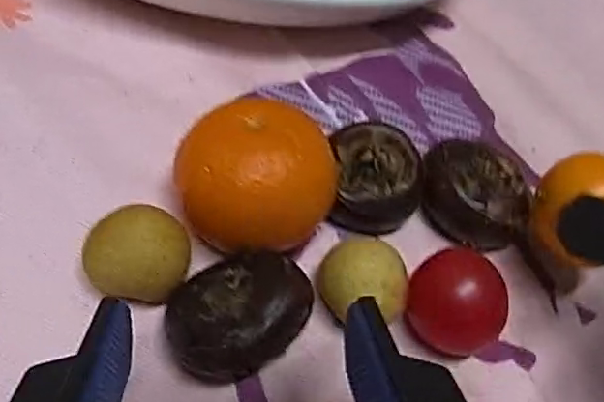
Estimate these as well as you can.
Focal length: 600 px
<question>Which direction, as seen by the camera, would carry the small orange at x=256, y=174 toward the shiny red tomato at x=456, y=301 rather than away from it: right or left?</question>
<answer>right</answer>
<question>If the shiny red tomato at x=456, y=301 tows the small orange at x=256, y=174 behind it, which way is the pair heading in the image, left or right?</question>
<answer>right</answer>
